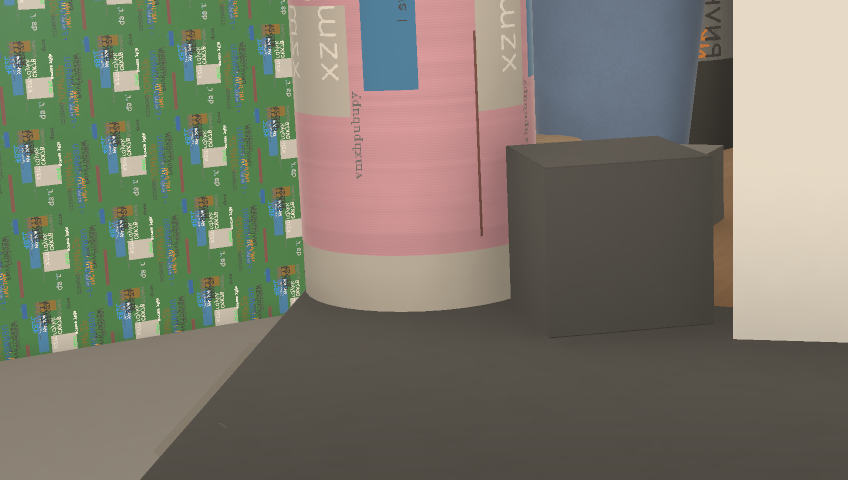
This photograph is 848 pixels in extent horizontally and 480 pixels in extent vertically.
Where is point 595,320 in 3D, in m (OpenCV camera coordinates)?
(0.041, 0.019, 0.343)

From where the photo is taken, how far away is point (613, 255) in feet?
1.118

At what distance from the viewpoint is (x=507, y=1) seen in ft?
1.211

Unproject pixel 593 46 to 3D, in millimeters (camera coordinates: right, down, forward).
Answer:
(61, -69, 513)

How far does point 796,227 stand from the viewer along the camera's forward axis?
327 millimetres

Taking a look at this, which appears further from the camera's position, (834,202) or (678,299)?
(678,299)

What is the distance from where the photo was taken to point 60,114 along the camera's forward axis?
3.792 metres

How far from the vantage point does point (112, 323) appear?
3.948 meters

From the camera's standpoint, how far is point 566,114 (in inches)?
20.73

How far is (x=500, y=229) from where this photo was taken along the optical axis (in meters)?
0.377

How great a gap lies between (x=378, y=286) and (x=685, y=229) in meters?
0.082

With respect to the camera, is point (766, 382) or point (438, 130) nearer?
point (766, 382)

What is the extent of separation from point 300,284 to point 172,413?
0.939 metres

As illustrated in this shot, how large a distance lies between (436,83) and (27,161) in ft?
11.721

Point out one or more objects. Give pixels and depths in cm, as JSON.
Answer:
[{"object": "cube", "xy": [611, 235], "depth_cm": 34.0}]

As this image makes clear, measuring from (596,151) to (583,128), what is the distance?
17.0cm

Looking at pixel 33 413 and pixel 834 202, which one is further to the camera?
pixel 33 413

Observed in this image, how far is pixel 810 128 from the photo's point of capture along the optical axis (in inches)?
12.65
